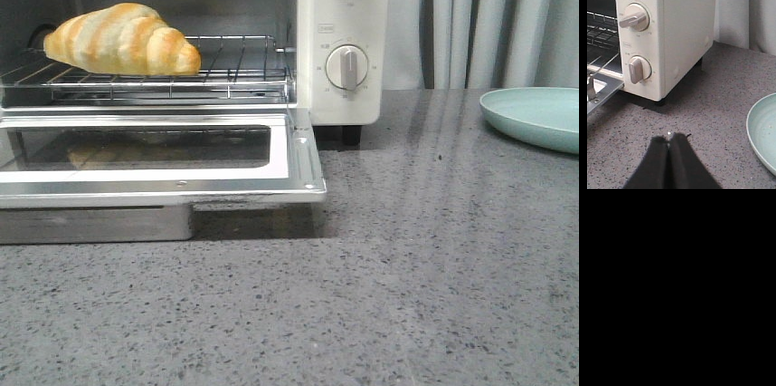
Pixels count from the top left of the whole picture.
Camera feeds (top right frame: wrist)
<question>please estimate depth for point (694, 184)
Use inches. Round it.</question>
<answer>3 in</answer>
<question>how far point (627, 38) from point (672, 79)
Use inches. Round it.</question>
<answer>4 in</answer>
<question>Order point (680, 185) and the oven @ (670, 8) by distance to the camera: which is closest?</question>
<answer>point (680, 185)</answer>
